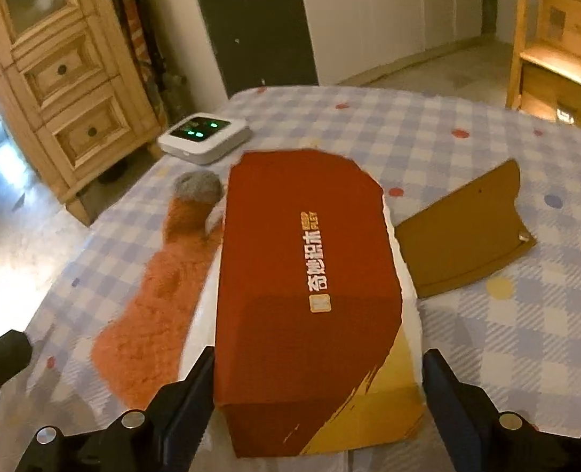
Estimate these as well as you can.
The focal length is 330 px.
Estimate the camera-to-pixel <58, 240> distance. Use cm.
105.2cm
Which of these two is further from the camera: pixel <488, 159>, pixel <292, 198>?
pixel <488, 159>
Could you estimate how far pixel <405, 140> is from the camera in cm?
23.8cm
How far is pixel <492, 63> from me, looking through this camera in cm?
141.7cm
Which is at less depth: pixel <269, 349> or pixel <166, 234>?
pixel <269, 349>
